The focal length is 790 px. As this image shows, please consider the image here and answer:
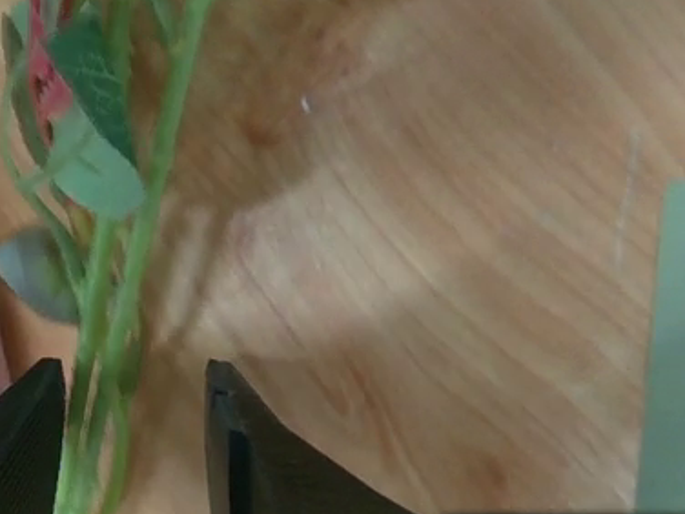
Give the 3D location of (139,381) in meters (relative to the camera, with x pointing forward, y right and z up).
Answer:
(0.154, -0.041, -0.025)

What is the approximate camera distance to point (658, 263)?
0.13 m

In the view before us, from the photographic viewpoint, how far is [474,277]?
0.14 m

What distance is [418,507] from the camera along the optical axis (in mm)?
143

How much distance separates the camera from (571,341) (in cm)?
13.6

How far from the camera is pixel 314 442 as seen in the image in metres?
0.15

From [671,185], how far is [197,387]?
87 mm

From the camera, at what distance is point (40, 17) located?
0.436 ft

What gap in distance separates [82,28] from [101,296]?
49 mm

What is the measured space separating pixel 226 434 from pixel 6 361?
78 mm

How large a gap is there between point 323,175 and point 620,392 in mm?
59

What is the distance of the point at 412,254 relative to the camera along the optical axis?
140 millimetres

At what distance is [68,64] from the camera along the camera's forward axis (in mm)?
119

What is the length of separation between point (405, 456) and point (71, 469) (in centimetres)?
6.6

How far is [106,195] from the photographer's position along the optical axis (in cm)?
12.3

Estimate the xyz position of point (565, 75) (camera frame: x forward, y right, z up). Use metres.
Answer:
(0.133, 0.034, 0.028)

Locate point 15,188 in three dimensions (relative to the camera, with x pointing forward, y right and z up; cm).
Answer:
(15.7, -6.9, 1.5)
